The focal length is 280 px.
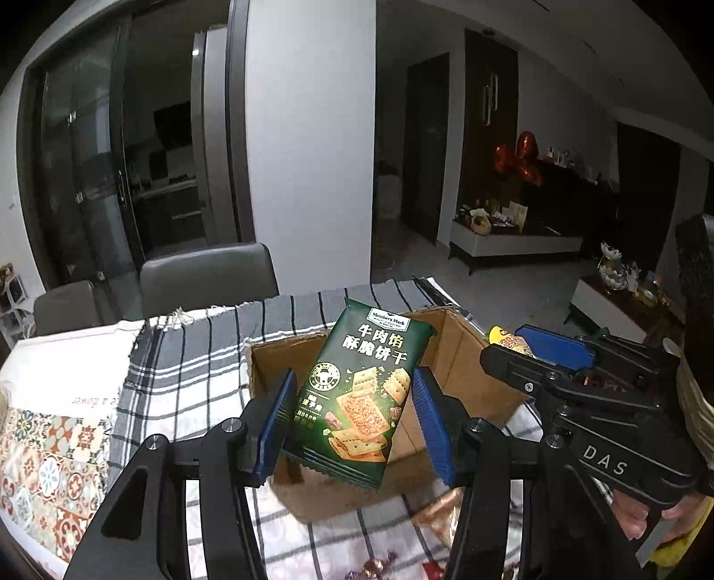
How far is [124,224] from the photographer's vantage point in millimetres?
1036

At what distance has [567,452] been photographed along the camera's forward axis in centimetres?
5.5

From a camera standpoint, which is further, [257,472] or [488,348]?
[488,348]

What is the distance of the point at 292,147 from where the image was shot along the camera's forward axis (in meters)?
1.060

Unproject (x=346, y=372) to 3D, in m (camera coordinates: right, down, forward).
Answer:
(-0.003, 0.030, 0.117)

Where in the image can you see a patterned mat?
[39,451]

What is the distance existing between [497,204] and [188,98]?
3.577 metres

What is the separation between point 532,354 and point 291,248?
1300 mm

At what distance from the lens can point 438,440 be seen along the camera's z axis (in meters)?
0.076

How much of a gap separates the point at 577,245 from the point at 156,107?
5351 millimetres

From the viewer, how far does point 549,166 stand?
2065 millimetres

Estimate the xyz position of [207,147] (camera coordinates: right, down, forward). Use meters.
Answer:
(-0.754, -0.803, 1.097)

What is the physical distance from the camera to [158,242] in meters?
2.645

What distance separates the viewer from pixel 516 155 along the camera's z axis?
202.2cm

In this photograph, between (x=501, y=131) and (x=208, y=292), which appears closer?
(x=208, y=292)

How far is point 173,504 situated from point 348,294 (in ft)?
1.886

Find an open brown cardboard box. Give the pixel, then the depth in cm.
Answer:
(455, 353), 31.2 cm

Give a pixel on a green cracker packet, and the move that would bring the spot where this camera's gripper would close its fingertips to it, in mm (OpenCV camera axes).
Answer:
(362, 391), offset (4, 2, -19)

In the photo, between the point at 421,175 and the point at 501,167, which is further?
the point at 421,175

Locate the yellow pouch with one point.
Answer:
(507, 341)

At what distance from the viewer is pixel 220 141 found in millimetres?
1033
